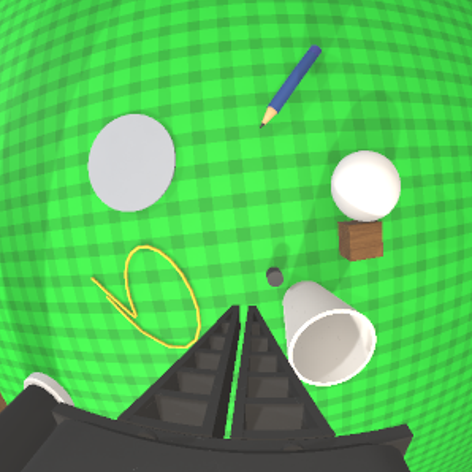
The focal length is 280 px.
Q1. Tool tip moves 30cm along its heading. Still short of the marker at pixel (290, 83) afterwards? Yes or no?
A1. No

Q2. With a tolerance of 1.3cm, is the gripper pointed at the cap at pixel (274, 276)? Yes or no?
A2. No

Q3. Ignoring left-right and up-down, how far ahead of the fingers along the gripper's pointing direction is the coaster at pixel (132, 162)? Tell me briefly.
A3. That'd be 12.2cm.

